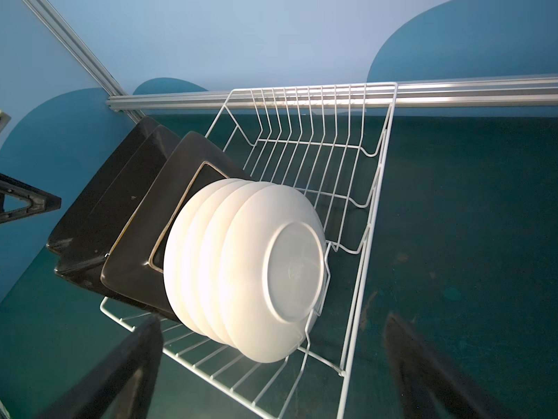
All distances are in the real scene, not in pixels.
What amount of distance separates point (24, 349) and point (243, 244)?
23.18 inches

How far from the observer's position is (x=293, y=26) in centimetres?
42.0

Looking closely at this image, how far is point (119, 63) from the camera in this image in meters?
0.648

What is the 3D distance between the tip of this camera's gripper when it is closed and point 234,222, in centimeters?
16.3

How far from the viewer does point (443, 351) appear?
30.9 centimetres

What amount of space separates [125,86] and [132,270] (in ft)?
2.433

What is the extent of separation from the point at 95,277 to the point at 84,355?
28.9 cm

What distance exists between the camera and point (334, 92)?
0.427 metres

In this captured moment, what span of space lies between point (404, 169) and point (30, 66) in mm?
932

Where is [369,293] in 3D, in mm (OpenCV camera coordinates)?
(130, 113, 358)

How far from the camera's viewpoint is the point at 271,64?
498 mm

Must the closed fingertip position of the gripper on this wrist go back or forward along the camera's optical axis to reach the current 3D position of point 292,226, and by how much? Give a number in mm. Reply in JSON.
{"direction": "forward", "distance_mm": 192}

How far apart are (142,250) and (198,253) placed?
0.065 metres

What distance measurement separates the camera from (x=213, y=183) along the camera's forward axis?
305 millimetres

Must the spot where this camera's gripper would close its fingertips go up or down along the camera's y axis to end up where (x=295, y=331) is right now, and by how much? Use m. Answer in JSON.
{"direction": "down", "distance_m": 0.091}

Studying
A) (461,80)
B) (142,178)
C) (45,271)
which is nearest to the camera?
(142,178)

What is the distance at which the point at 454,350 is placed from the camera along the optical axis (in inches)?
12.07

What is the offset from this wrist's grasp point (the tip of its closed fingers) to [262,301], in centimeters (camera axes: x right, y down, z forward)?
(-1.3, 4.6, 15.5)

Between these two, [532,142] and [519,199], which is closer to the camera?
[519,199]

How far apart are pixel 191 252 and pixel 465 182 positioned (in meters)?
0.427

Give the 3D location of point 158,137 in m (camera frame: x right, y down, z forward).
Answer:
(-0.172, -0.096, 0.319)

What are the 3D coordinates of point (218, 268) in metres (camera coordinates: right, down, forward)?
(-0.062, 0.055, 0.240)

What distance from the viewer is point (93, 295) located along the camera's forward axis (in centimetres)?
49.5

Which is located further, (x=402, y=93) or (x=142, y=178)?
(x=402, y=93)

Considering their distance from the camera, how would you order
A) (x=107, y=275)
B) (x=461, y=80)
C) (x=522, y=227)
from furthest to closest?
(x=461, y=80) > (x=522, y=227) > (x=107, y=275)

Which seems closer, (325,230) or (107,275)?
(107,275)

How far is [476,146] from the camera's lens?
16.30 inches
